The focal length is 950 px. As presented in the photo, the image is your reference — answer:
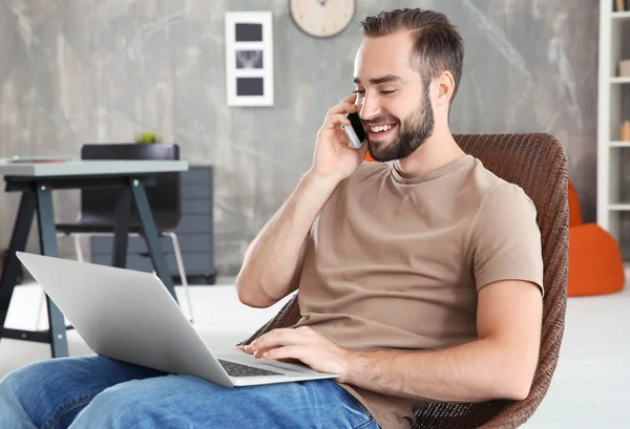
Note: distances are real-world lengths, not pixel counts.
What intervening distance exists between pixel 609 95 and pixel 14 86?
3.87m

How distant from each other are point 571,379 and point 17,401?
235 centimetres

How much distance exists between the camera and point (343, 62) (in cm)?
636

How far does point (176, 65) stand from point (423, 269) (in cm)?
504

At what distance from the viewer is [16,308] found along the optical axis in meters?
5.10

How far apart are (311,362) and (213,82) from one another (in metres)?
5.09

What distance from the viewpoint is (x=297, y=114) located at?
6.37 m

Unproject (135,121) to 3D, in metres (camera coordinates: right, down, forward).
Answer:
(-1.20, -0.63, 6.35)

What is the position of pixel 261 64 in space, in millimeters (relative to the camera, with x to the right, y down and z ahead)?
(-353, -998, 6297)

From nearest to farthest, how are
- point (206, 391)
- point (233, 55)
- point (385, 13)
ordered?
point (206, 391) → point (385, 13) → point (233, 55)

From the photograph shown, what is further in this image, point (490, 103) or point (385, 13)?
point (490, 103)

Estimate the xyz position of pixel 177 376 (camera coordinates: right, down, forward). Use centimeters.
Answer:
(-19, 23, 135)

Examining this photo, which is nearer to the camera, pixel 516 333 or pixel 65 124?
pixel 516 333

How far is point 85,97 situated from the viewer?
20.8ft

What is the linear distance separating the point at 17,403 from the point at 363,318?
0.56m

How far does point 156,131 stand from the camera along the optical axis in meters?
6.37

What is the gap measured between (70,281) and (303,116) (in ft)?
16.4

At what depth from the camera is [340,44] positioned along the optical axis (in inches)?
250

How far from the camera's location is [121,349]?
4.97 ft

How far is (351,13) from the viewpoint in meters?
6.29

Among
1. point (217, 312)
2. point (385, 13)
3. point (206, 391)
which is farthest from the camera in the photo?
point (217, 312)

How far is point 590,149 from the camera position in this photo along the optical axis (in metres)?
6.40
